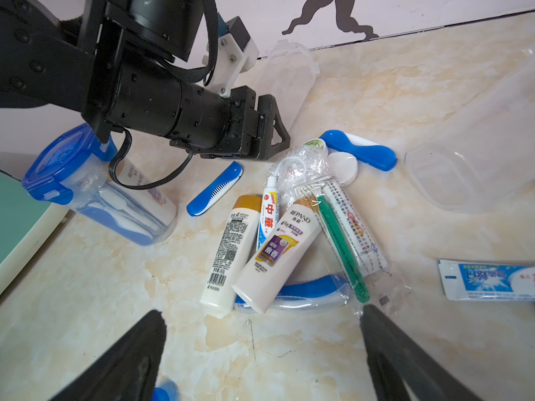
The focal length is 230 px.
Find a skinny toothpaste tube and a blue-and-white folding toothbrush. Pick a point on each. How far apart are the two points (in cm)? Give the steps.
Skinny toothpaste tube: pixel (269, 214), depth: about 25.1 cm
Blue-and-white folding toothbrush: pixel (216, 189), depth: about 32.5 cm
Difference in the image plane: about 7.9 cm
Depth difference = 32.5 - 25.1 = 7.4 cm
Total distance = sqrt(difference in the image plane^2 + depth difference^2) = sqrt(7.9^2 + 7.4^2) = 10.8 cm
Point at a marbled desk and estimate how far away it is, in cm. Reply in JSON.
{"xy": [89, 313], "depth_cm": 29.1}
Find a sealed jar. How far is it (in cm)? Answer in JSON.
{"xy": [164, 208], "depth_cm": 31.0}
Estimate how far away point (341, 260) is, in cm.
19.6
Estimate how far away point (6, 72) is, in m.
0.127
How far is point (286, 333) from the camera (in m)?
0.200
